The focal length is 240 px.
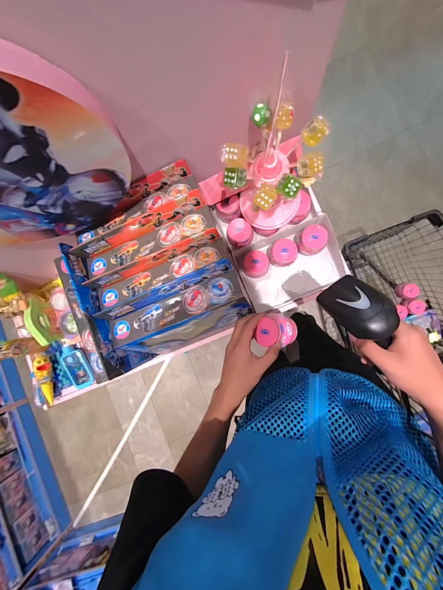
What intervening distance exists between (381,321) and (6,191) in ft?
1.62

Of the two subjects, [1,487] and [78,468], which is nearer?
[1,487]

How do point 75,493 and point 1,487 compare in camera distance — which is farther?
point 75,493

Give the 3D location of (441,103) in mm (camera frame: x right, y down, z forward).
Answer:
(1316, -1148, 1436)

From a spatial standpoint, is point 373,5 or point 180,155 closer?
point 180,155

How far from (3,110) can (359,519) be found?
47.6cm

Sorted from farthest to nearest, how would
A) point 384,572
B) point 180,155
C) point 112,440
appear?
point 112,440
point 180,155
point 384,572

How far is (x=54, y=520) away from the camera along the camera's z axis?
1.64 meters

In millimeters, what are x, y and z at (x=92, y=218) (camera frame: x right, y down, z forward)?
(-224, -134, 426)

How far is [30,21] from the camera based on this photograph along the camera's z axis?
0.20m

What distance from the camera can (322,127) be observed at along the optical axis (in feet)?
1.11

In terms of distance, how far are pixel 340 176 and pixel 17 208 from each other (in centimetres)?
165.6

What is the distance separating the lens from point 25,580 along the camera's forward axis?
1.35 m

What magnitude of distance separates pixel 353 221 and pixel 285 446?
58.49 inches

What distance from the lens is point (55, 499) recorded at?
5.582 ft

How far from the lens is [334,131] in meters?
1.47

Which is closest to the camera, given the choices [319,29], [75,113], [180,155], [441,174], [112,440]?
[75,113]

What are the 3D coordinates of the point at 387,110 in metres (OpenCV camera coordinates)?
(1.001, -1.110, 1.449)

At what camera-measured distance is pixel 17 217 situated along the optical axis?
1.149 ft

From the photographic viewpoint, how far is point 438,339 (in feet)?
3.31

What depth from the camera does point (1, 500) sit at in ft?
4.67

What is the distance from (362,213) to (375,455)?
152.5 cm

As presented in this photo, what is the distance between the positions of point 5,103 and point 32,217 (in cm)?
18.6
